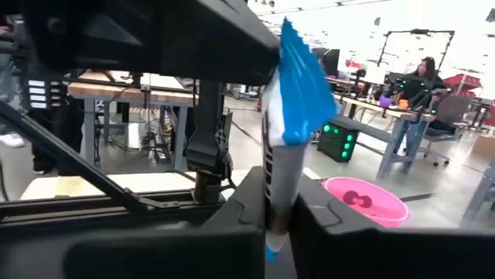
Operator: How big is the gap between the gripper tips and the white-and-blue sweet @ (292, 101) in centimeters?
Robot: 5 cm
